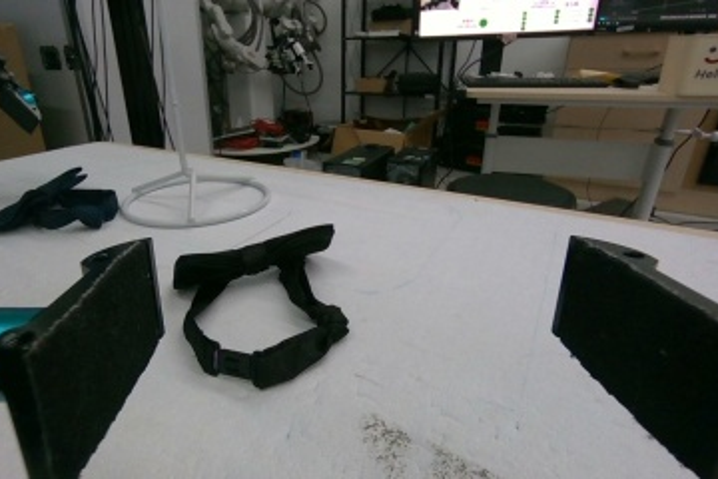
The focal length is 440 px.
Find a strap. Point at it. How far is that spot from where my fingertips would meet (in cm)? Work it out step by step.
Where the fingertips would meet: pixel (345, 264), depth: about 11.2 cm
Strap: pixel (272, 366), depth: about 18.4 cm
Ahead = object depth - fingertip depth = 18.4 - 11.2 = 7.2 cm
Right of the fingertips: about -2.5 cm
Down from the fingertips: about 4.8 cm
Distance = sqrt(ahead^2 + right^2 + down^2) = sqrt(7.2^2 + (-2.5)^2 + 4.8^2) = 9.0 cm
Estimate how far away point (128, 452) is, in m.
0.158
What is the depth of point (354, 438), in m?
0.162
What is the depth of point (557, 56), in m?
2.432
